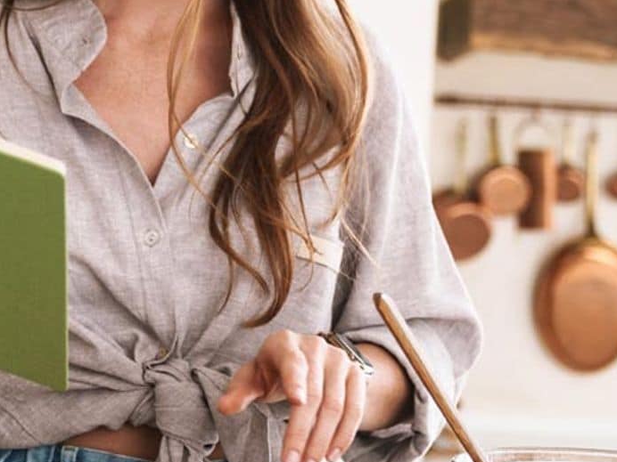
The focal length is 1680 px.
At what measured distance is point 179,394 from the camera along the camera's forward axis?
4.76 ft

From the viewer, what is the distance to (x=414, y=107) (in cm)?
314

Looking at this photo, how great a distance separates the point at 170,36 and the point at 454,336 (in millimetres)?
397

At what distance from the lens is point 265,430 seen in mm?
1474

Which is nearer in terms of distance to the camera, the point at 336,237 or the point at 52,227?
the point at 52,227

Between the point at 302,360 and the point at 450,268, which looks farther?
the point at 450,268

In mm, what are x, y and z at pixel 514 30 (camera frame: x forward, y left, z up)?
(3181, -387, 378)

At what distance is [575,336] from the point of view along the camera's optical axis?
3495 mm

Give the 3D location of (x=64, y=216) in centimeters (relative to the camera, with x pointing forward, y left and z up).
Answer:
(111, 16, 1)

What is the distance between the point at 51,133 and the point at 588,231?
215 centimetres

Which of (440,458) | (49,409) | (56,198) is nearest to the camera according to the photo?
(56,198)

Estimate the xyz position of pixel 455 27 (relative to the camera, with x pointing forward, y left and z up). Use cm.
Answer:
(329, -29, 40)

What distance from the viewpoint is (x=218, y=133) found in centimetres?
158

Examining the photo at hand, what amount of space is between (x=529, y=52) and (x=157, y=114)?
5.68 ft

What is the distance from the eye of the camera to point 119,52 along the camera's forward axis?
160 centimetres

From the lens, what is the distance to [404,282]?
1611 millimetres

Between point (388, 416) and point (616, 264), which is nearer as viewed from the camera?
point (388, 416)

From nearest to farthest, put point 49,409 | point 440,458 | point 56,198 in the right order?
point 56,198 → point 49,409 → point 440,458

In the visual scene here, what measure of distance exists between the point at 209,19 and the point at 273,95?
12cm

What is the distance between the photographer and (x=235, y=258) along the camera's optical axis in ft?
4.99

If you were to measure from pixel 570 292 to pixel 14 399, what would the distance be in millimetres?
2183

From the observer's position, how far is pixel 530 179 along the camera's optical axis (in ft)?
11.4

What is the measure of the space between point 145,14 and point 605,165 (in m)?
2.10
